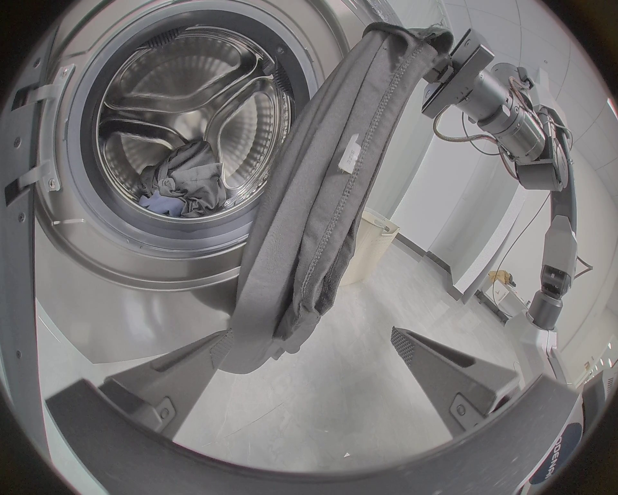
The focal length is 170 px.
Input: am i right that point (358, 278) is further from camera than point (429, 241)
Output: no
Input: Depth estimate for point (443, 305), please. Answer in a sentence.
Output: Point (443, 305) is at a depth of 109 centimeters.
Input: Which sits in front relative to the camera, point (413, 187) or point (240, 228)? Answer in a sentence.
Output: Comparing point (413, 187) and point (240, 228), the smaller distance from the camera belongs to point (240, 228).
Input: Quick one: point (440, 225) or point (460, 266), which is farther out from the camera? Answer in a sentence.
Output: Checking point (460, 266) against point (440, 225), the farther from the camera turns out to be point (440, 225).
Input: Estimate the distance that separates point (460, 266) and point (413, 187). Answer in a sentence.
Output: In the real scene, point (460, 266) and point (413, 187) are separated by 118 centimeters, point to point.
